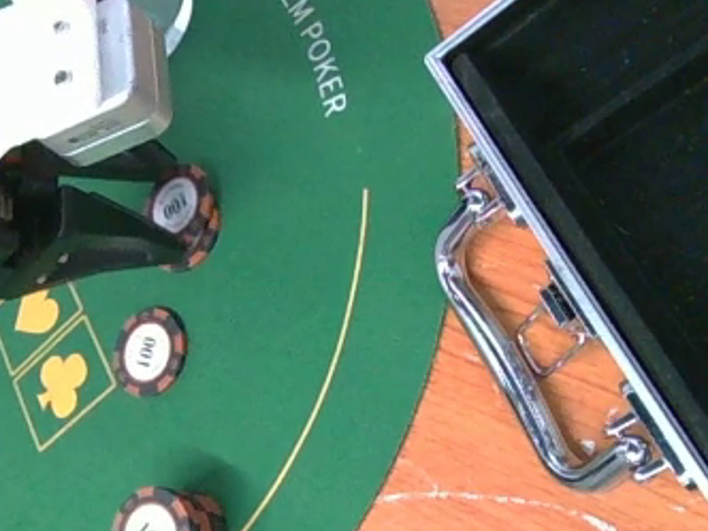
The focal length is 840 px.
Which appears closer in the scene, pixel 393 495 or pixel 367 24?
pixel 393 495

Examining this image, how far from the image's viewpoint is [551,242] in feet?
0.87

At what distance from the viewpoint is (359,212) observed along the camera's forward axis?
33.6 cm

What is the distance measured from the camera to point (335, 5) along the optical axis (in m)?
0.37

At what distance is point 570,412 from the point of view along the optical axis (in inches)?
11.04

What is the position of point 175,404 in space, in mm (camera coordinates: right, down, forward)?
(-77, 60, 351)

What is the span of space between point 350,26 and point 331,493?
0.19m

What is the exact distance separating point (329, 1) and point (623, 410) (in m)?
0.21

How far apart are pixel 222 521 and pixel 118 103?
170 mm

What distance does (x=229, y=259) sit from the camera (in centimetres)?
36.0

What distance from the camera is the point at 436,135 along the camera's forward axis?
1.082 feet

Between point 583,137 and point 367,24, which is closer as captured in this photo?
point 583,137

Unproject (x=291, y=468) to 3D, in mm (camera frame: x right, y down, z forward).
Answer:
(-25, 79, 319)

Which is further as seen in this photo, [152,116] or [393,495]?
[393,495]

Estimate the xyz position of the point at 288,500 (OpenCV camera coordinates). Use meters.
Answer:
(-0.025, 0.090, 0.316)

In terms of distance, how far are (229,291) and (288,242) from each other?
34mm

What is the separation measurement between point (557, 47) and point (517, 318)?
0.306 ft

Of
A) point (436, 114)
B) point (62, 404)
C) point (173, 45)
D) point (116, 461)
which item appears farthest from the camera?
point (173, 45)

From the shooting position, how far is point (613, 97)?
29.4 cm

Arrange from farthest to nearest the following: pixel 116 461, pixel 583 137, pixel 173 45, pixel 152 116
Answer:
pixel 173 45, pixel 116 461, pixel 583 137, pixel 152 116

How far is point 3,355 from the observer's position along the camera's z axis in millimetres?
409

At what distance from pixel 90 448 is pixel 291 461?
107 millimetres

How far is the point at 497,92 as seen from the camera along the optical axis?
29.0cm
